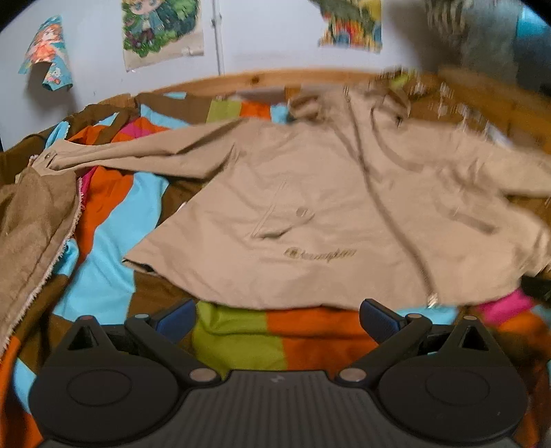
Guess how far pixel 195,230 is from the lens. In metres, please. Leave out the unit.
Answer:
0.303
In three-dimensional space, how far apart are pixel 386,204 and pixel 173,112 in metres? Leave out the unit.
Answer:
0.463
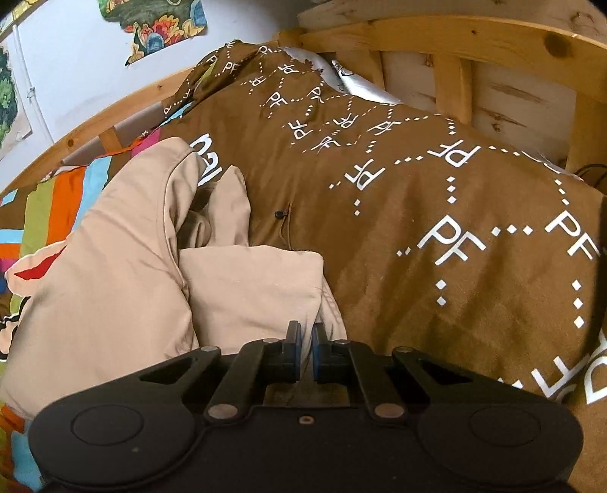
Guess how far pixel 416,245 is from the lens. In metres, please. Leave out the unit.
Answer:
0.157
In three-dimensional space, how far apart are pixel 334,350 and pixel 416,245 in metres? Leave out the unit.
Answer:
0.088
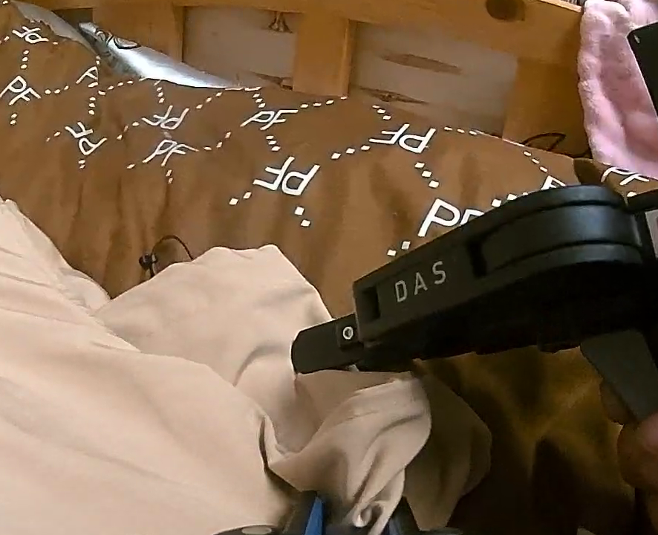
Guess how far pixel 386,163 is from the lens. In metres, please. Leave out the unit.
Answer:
0.316
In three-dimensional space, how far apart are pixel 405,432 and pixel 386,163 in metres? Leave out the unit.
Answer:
0.197
